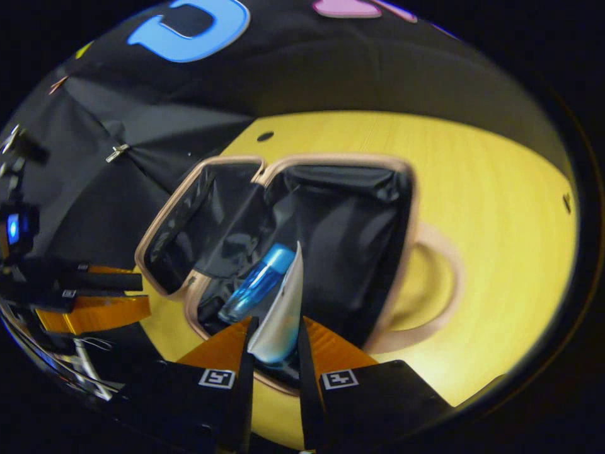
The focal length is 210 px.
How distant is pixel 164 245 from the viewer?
359mm

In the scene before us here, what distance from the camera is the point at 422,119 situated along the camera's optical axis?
13.76 inches

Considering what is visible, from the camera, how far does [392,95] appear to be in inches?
12.71

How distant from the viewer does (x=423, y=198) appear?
270 millimetres

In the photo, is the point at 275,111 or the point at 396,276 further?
the point at 275,111

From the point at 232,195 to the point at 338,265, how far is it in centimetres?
23.0

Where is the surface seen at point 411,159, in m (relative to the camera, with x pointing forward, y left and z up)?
(0.312, -0.203, 0.138)

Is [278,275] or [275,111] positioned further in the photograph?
[275,111]

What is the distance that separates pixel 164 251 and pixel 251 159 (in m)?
0.28

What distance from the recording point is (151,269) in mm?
316

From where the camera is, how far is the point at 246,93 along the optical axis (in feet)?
1.52

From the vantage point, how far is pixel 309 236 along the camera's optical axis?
1.016ft

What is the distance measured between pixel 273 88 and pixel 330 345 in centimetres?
60.7

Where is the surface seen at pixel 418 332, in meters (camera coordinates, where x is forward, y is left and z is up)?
(0.141, -0.112, -0.107)

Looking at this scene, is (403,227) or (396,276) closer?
(396,276)

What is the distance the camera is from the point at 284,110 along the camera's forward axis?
1.785ft

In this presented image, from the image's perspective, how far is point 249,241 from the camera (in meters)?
0.30

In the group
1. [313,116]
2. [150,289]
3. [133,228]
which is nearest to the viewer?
[150,289]

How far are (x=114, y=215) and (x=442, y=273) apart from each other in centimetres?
101.5

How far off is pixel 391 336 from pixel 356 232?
16.8cm

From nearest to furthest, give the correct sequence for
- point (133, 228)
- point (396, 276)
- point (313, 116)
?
point (396, 276), point (313, 116), point (133, 228)

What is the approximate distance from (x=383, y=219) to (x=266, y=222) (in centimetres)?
18.8

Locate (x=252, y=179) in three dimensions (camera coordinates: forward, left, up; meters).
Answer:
(0.348, 0.089, 0.098)
